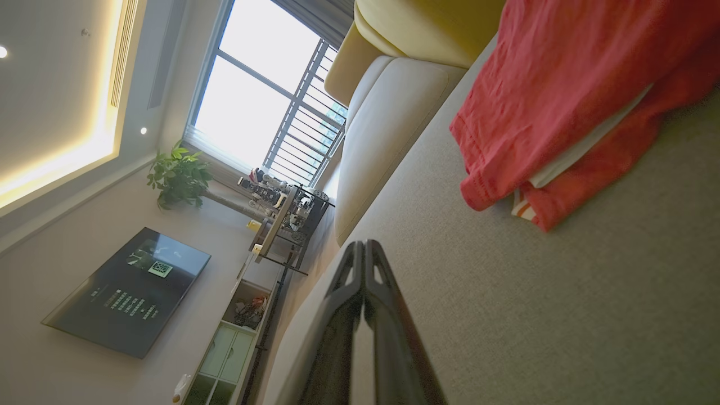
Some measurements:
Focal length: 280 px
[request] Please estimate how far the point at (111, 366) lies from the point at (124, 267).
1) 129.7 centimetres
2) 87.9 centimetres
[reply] 2
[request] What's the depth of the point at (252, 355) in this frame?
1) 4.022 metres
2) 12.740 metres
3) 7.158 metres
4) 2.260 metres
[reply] 4
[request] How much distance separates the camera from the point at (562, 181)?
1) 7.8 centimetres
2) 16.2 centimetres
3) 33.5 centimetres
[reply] 2
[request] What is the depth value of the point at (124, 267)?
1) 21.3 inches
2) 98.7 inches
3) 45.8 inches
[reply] 2
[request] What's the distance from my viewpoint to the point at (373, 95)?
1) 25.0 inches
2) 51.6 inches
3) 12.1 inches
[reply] 2
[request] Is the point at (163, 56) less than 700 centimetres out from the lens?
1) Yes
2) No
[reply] 1
